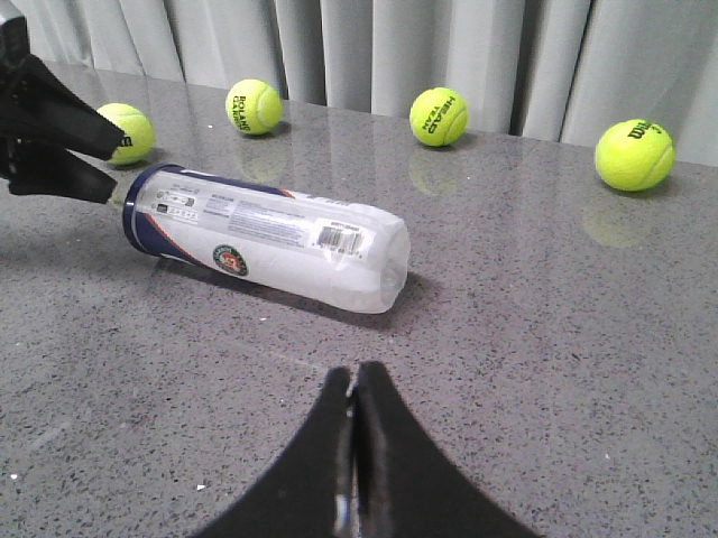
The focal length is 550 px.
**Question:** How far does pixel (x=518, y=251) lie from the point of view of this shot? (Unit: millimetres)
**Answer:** 458 mm

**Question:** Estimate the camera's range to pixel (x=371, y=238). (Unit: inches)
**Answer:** 14.0 in

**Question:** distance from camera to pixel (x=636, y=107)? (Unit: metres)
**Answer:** 0.606 m

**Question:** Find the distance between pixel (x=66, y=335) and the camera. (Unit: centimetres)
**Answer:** 39.1 cm

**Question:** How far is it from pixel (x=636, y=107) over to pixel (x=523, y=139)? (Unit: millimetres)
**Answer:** 121 mm

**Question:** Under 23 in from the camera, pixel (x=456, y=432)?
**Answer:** yes

